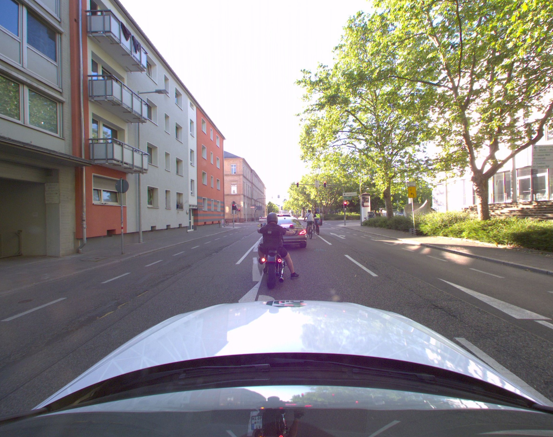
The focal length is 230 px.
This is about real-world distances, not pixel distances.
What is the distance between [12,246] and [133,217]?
15.1ft

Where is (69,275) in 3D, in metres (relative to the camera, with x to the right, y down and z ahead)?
(-5.95, 1.61, 6.77)

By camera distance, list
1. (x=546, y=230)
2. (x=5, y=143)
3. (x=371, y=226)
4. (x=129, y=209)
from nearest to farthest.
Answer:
(x=5, y=143)
(x=546, y=230)
(x=129, y=209)
(x=371, y=226)

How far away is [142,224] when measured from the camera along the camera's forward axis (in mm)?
13916

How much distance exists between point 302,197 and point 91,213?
63835 millimetres

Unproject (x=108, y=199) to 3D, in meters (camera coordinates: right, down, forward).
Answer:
(-8.52, -0.95, 11.84)

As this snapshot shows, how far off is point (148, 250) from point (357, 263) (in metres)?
9.47

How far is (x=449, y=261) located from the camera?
726 cm

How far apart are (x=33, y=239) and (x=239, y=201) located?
39739mm

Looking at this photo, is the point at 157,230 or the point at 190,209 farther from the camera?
the point at 190,209

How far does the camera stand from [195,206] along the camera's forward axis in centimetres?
2178

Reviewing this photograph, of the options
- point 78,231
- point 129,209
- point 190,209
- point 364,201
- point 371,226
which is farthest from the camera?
point 364,201

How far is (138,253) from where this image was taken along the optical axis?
9.98m

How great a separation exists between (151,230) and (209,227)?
36.2 feet

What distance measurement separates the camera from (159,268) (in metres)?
7.22

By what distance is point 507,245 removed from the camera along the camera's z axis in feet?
29.3

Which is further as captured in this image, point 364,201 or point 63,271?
point 364,201

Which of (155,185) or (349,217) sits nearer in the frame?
(155,185)

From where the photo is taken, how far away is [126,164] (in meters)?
10.9

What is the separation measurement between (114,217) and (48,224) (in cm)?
267

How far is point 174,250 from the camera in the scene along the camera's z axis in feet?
36.3

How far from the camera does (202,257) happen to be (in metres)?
8.95

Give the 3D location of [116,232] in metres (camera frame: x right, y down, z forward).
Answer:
(-8.06, 0.68, 11.83)
